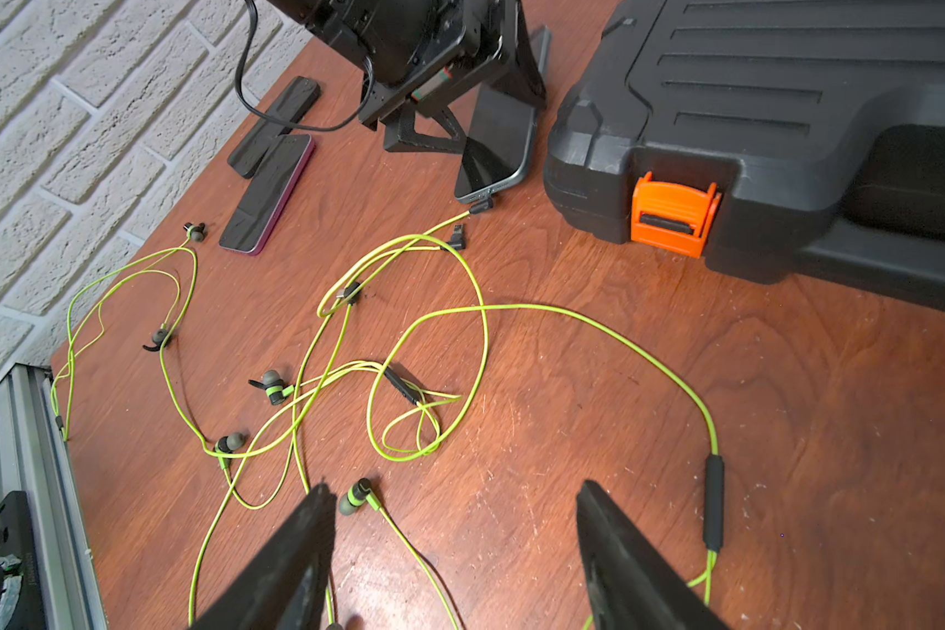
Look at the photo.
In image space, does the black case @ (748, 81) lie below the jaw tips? no
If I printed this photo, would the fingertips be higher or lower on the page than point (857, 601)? higher
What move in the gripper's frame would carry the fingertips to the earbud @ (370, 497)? left 5.3 centimetres, then down 11.5 centimetres, then forward 8.6 centimetres
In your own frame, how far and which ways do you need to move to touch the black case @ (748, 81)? right 12.3 centimetres, then up 9.2 centimetres, then forward 11.7 centimetres
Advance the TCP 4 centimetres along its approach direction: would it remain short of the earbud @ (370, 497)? yes
